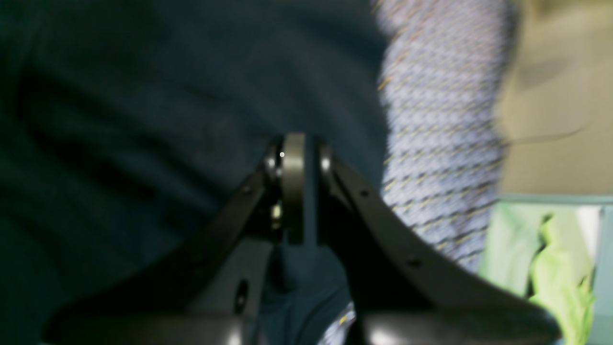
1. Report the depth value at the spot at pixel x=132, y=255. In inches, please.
6.3 inches
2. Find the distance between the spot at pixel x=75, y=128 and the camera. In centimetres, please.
14.6 centimetres
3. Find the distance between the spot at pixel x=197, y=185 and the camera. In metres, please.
0.182 metres
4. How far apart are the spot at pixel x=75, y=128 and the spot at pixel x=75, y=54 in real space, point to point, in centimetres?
4.2 centimetres
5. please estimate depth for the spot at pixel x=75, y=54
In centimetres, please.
14.6 centimetres
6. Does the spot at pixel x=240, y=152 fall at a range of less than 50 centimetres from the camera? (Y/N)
Y
